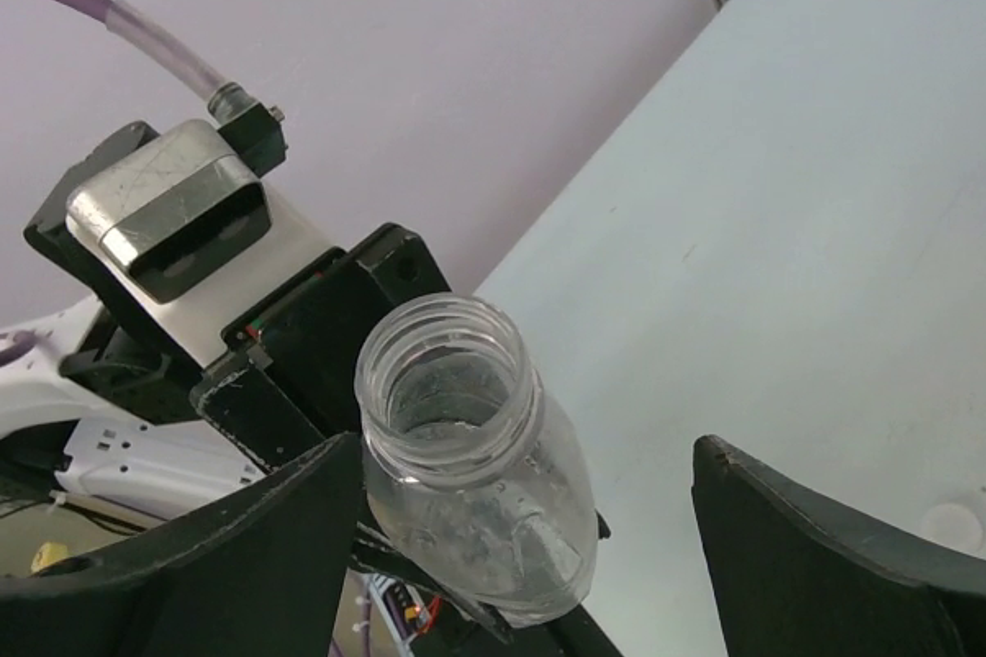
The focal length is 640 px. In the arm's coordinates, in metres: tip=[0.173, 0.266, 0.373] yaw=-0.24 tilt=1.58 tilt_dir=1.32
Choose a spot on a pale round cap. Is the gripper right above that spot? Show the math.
Pale round cap: pixel (950, 523)
Where the gripper would land: (526, 445)
Offset right in the image ≈ 0.082 m
Offset up in the image ≈ 0.100 m (measured in the arm's xy plane; from this camera angle, the point appears below the landing spot)
Image right, in the arm's axes = (cos(yaw), sin(yaw)) = (cos(-0.24), sin(-0.24)) = (0.971, -0.238)
Image up, in the arm's axes = (-sin(yaw), cos(yaw)) = (0.238, 0.971)
Move = offset right × image right + offset up × image up = 0.082 × (0.971, -0.238) + 0.100 × (0.238, 0.971) = (0.103, 0.078) m
Goal = tip + move = (0.173, 0.266) + (0.103, 0.078) = (0.276, 0.344) m
Distance to move = √(0.103² + 0.078²) = 0.129 m
Lined up (within 0.02 m)? 0.129 ≥ 0.02, so no
